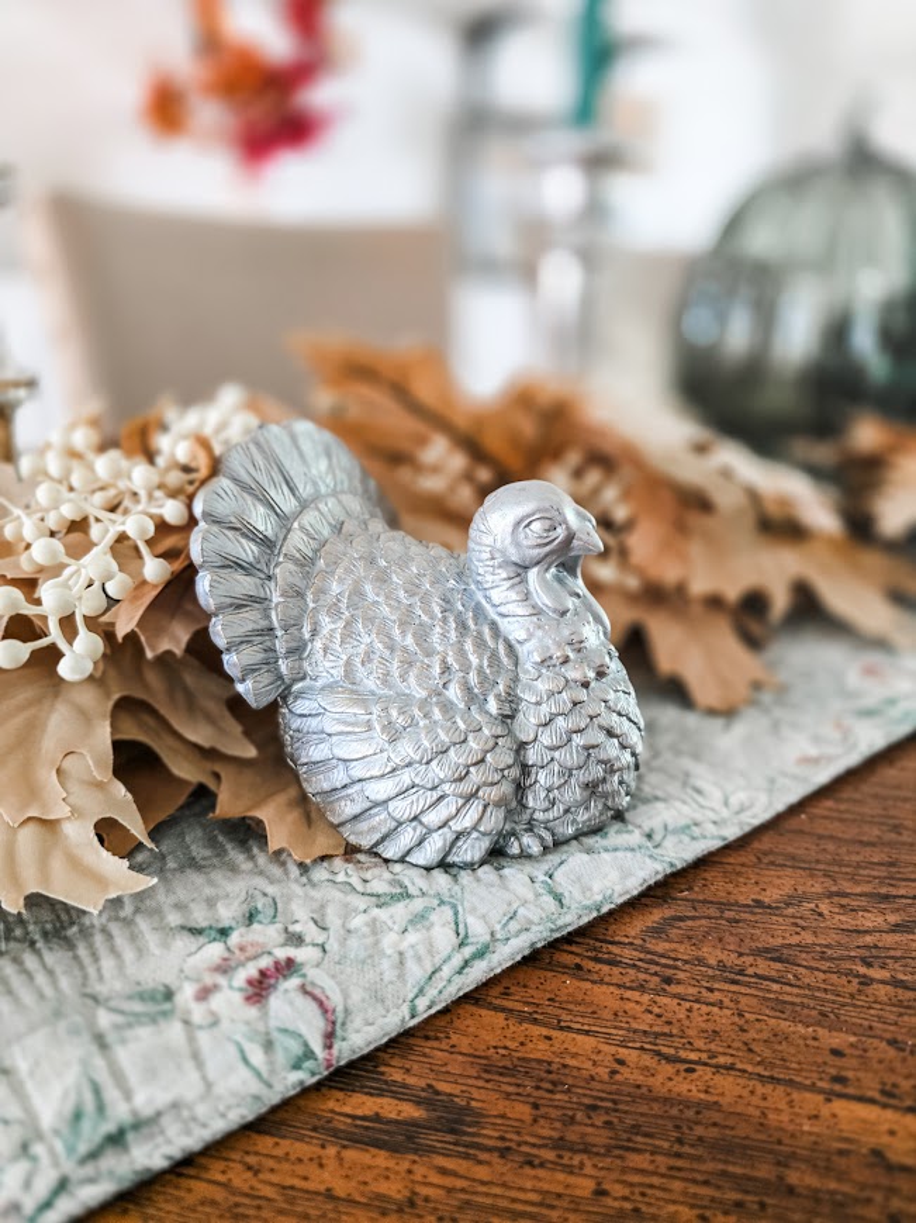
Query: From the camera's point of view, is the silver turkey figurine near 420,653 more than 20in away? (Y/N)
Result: N
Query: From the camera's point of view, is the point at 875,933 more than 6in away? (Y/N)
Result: Y
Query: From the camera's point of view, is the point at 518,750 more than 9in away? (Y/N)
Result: Y
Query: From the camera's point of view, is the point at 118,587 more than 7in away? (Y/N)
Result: Y
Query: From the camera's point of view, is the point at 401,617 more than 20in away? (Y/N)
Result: N
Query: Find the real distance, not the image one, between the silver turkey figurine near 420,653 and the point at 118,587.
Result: Approximately 7cm.
